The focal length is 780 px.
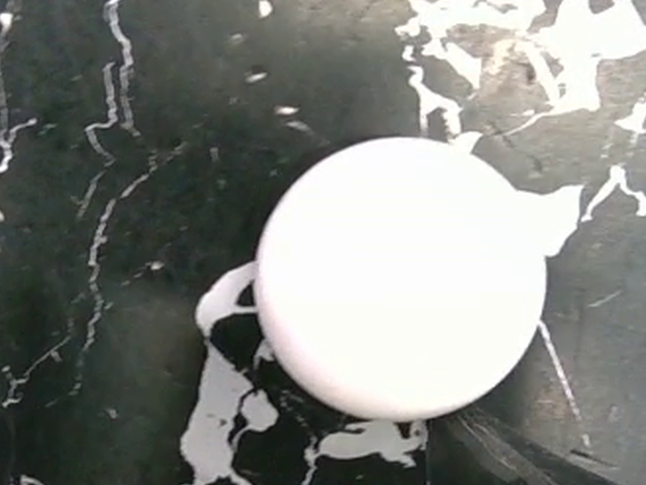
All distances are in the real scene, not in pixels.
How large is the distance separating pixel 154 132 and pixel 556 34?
73mm

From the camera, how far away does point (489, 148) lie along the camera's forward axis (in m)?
0.143

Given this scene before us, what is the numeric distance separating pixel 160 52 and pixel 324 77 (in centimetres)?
3.0

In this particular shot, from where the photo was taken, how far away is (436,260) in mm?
129

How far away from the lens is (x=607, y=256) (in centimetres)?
14.6

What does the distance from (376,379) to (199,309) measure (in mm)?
40

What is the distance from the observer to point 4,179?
14.8 cm

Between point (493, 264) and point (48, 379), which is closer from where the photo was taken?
point (493, 264)

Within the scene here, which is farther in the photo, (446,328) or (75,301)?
(75,301)

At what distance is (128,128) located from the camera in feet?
0.476

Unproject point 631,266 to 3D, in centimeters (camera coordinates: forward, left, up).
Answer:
(14.6, -5.6, -0.5)

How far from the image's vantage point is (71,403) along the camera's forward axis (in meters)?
0.156

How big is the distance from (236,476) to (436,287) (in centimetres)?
6.2

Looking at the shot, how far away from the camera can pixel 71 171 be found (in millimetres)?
147

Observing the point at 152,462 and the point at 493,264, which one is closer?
the point at 493,264

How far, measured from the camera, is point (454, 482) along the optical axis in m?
0.130

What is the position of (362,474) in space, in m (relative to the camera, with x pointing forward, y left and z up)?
(0.157, -0.008, -0.048)

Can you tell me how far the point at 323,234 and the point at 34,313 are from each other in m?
0.065

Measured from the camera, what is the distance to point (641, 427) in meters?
0.152

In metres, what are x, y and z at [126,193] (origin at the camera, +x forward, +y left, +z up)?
(0.147, 0.038, 0.009)

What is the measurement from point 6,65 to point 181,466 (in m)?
0.087
